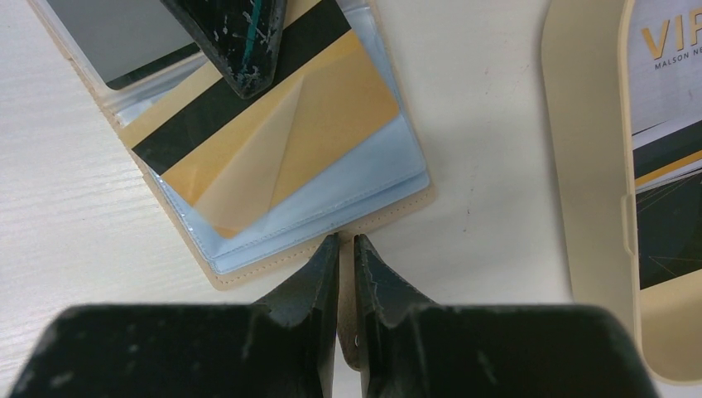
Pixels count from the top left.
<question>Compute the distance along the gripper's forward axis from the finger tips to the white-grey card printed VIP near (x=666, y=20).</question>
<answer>That'd be 1.9 inches.</answer>
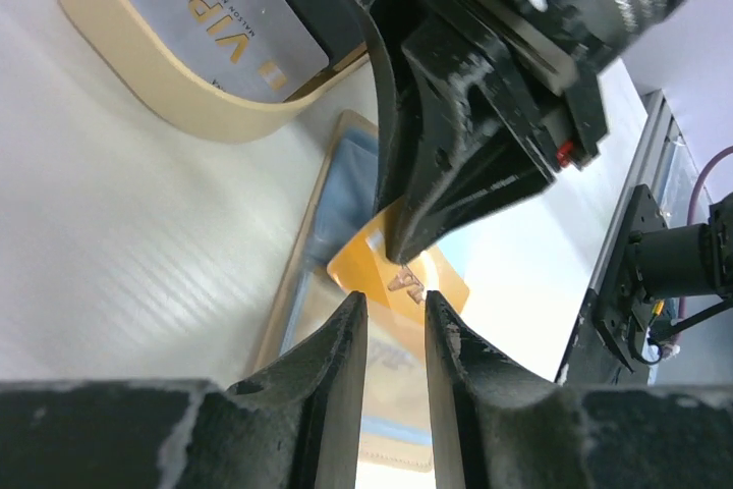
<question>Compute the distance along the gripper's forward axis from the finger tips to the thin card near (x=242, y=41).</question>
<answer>That'd be 3.9 inches.</answer>
